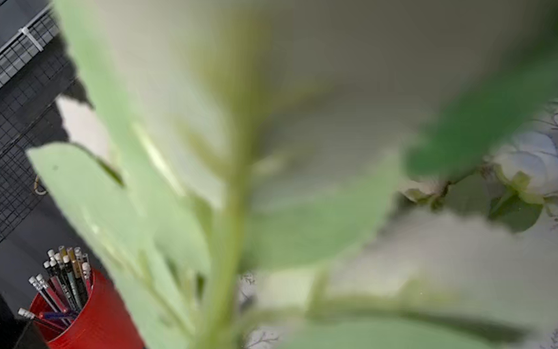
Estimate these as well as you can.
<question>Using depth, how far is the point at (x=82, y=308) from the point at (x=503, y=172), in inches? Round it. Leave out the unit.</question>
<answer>20</answer>
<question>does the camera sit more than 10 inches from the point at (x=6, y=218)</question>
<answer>yes</answer>
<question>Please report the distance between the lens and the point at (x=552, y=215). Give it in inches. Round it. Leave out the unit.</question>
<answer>21</answer>
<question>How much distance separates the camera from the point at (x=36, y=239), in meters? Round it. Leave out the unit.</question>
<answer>0.61</answer>
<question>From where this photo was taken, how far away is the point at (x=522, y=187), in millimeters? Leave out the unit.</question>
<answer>519</answer>
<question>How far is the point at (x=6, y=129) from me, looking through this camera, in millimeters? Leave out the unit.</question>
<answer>531</answer>
